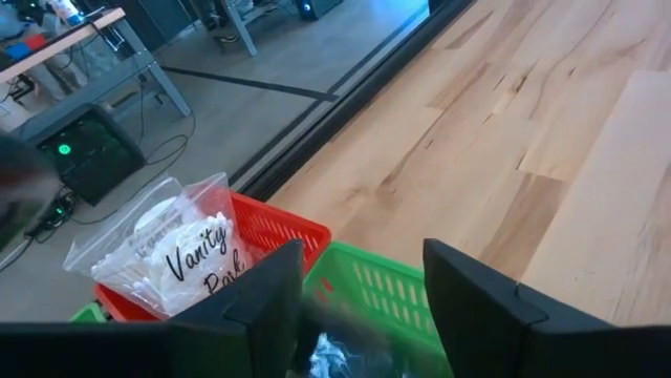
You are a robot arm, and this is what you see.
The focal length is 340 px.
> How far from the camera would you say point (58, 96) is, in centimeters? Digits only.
244.0
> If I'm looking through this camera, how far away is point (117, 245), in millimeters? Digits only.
229
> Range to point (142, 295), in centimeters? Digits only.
20.6
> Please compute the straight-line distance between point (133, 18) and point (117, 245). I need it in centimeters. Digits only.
487.0
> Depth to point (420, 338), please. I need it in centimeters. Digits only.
19.9
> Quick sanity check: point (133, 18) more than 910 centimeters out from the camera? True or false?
False
